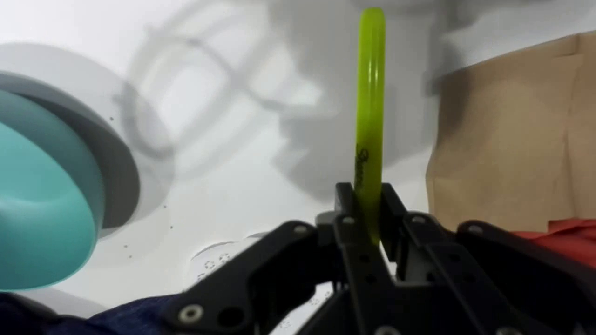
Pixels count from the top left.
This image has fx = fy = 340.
camera-to-point x=135, y=308 distance:
395 mm
the pen at pixel x=370, y=93 vs the bowl at pixel x=42, y=200 nearer:
the pen
nearer the camera, point x=361, y=269 or point x=537, y=91:
point x=361, y=269
point x=391, y=50 depth value:
263 mm
closer: point x=390, y=35 or point x=257, y=211:
point x=390, y=35
real distance the pen at pixel x=370, y=93 to the bowl at pixel x=42, y=200:
314 mm
